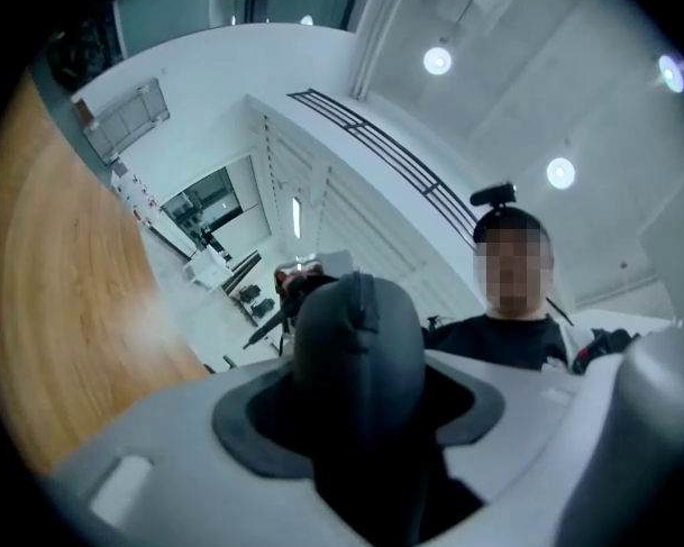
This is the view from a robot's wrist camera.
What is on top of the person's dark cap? A small black device is sitting on top of the cap.
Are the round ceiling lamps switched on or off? The round ceiling lamps are switched on.
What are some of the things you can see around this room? Person, sofa, black railing, ceiling lights, wooden surface
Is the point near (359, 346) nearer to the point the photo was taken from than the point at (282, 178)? yes
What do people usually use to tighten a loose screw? A screwdriver
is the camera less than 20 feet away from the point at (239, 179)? yes
